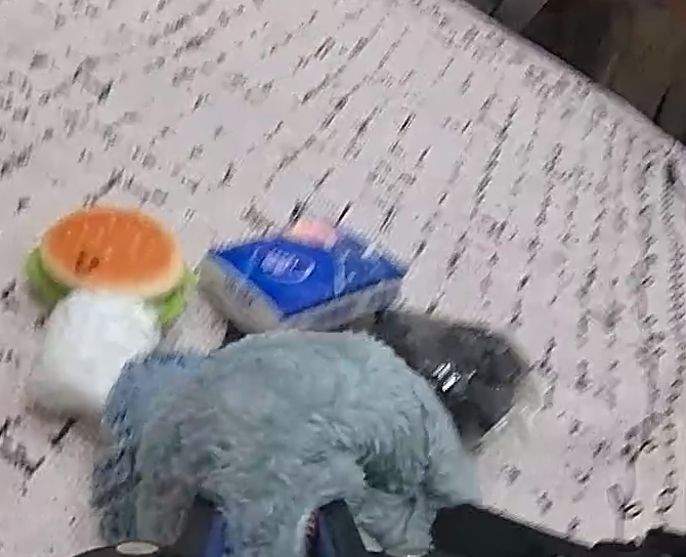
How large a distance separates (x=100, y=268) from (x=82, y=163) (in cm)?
8.8

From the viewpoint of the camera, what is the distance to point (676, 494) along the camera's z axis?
35.6cm

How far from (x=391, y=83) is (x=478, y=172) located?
9.0 cm

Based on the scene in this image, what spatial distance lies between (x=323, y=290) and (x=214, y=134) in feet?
0.43

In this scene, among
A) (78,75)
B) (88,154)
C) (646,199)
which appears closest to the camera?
(88,154)

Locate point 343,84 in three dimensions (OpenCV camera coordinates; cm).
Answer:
(0.2, -12.5, 48.1)

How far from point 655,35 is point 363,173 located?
27.20 inches

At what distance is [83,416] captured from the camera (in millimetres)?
247

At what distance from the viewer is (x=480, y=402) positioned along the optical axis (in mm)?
279

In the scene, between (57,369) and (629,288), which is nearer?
(57,369)

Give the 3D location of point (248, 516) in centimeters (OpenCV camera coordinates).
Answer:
(-1.7, 4.3, 13.2)

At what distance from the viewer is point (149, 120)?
1.226 feet

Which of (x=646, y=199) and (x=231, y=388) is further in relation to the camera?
(x=646, y=199)

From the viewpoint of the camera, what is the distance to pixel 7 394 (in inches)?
9.89

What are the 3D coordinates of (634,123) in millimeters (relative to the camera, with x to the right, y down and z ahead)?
(255, -137, 624)

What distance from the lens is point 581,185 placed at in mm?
508

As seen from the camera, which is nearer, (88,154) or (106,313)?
(106,313)

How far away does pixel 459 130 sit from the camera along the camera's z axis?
498 millimetres

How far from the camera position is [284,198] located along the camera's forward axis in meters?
0.37

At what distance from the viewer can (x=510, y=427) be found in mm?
319

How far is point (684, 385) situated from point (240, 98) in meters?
0.31

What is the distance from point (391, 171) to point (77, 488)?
26.4 cm

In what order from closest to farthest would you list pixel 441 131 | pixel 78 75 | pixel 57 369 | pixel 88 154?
pixel 57 369
pixel 88 154
pixel 78 75
pixel 441 131
